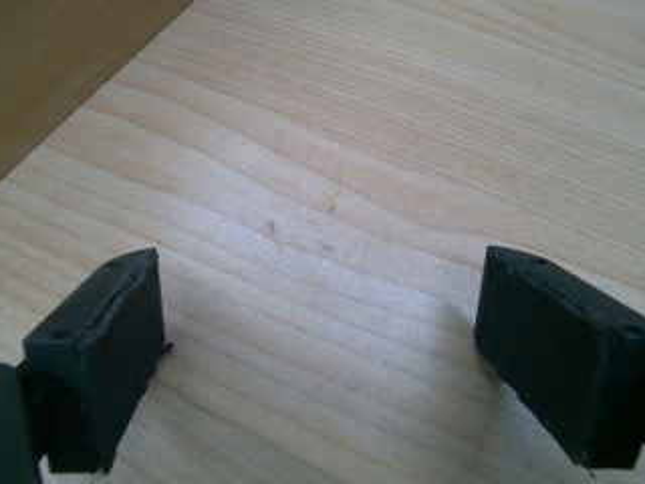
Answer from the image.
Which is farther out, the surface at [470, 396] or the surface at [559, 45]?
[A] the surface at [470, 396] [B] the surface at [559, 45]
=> B
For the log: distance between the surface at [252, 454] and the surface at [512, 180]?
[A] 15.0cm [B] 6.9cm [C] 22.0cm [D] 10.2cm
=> D
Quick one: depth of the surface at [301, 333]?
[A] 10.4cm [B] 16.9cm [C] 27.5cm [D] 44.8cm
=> A
